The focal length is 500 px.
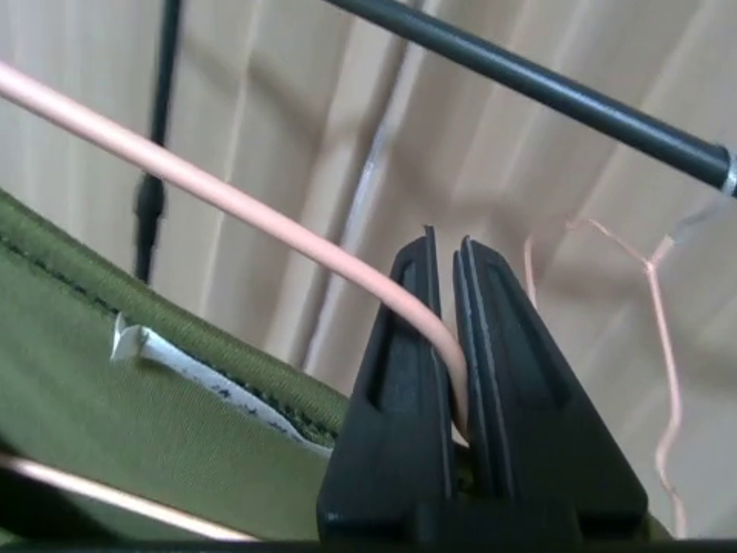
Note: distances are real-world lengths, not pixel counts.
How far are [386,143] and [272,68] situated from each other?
6.44 inches

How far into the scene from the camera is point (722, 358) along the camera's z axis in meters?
0.540

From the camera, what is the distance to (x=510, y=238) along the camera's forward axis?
0.589 meters

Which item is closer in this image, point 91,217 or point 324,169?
point 324,169

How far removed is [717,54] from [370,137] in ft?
1.185

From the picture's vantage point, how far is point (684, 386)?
1.886 feet

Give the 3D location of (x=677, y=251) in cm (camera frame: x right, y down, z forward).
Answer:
(34.0, -2.8, 51.7)

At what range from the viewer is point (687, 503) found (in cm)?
64.2

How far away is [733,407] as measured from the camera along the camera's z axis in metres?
0.558

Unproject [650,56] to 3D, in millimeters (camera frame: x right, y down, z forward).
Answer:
(261, -204, 437)

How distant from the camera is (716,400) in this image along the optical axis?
563 millimetres

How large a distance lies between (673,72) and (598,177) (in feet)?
0.396

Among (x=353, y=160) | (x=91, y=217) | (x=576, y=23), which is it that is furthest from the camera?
(x=91, y=217)

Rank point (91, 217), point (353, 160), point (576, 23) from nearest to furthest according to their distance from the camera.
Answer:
point (576, 23) < point (353, 160) < point (91, 217)

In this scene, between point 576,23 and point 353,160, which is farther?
point 353,160

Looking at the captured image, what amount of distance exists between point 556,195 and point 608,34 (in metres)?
0.167

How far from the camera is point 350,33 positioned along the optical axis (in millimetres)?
551

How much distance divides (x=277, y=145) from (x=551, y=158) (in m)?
0.344

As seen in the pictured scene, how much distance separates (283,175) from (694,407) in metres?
0.602

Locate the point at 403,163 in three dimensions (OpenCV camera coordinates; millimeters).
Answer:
(43, -136, 603)

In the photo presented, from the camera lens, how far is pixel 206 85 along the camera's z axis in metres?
0.688

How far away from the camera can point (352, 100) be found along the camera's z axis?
588mm

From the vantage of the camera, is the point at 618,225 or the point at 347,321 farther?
the point at 347,321
